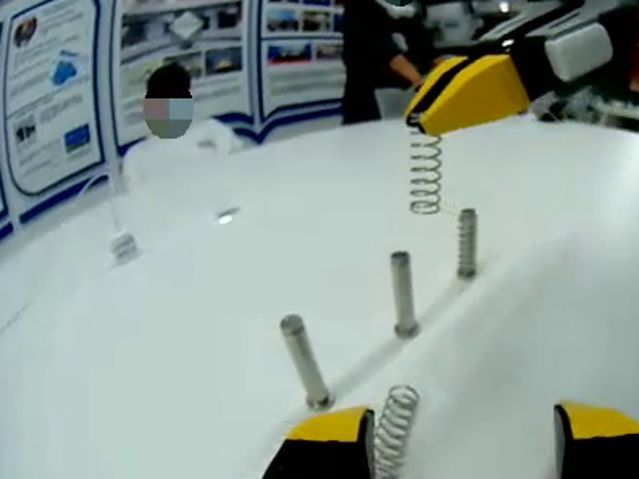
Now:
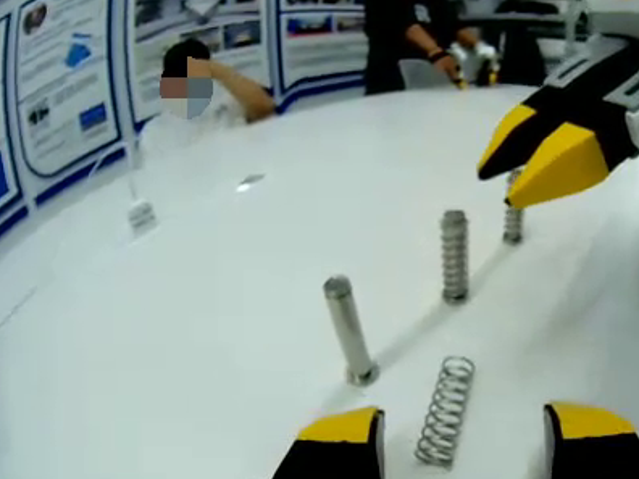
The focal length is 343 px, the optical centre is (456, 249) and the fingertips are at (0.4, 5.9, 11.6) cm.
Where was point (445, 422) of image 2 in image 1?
[389, 444]
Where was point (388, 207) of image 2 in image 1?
[350, 243]
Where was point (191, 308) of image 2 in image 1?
[168, 338]
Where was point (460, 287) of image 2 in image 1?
[411, 321]
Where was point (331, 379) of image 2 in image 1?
[292, 404]
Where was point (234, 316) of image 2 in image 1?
[207, 347]
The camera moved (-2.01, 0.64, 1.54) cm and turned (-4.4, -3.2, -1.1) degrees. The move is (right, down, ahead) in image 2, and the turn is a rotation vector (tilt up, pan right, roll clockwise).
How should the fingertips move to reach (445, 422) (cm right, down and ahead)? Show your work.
In image 1: (389, 444)
Lens distortion: too large to triangulate
Depth by eye ~ 13.1 cm
Right of the camera ~ -0.5 cm
Down from the camera ~ 7.3 cm
Offset = (right, down, depth) - fingertips = (-0.5, 7.3, 13.1) - (0.4, 5.9, 11.6) = (-0.9, 1.4, 1.5) cm
Between the fingers? no
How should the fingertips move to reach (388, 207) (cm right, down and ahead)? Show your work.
In image 1: (350, 243)
Lens distortion: too large to triangulate
Depth by eye ~ 32.3 cm
Right of the camera ~ -6.6 cm
Down from the camera ~ -4.0 cm
Offset = (right, down, depth) - fingertips = (-6.6, -4.0, 32.3) - (0.4, 5.9, 11.6) = (-7.0, -9.9, 20.7) cm
Between the fingers? no
